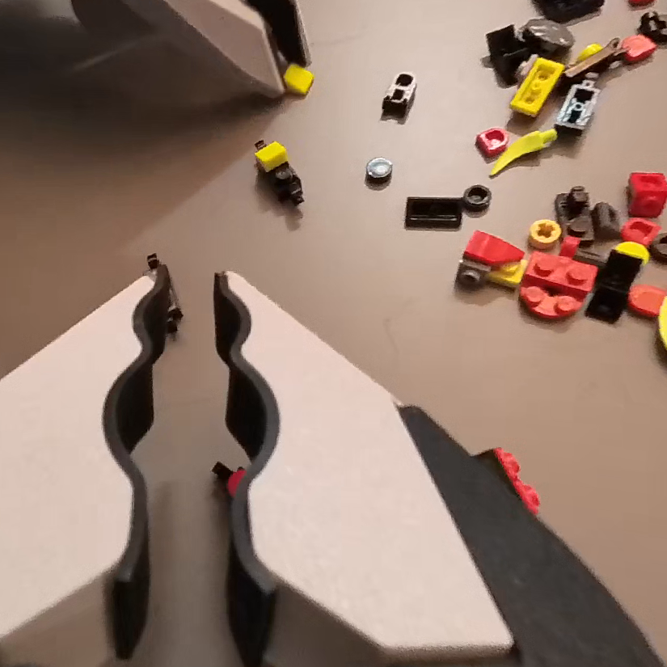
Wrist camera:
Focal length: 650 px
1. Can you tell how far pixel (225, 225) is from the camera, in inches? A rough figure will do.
8
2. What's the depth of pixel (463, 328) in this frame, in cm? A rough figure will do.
19
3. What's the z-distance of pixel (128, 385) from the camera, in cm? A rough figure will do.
10
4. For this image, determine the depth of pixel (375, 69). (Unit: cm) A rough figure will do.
23
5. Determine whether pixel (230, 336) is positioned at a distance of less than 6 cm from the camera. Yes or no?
No
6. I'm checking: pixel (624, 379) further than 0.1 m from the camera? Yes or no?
Yes
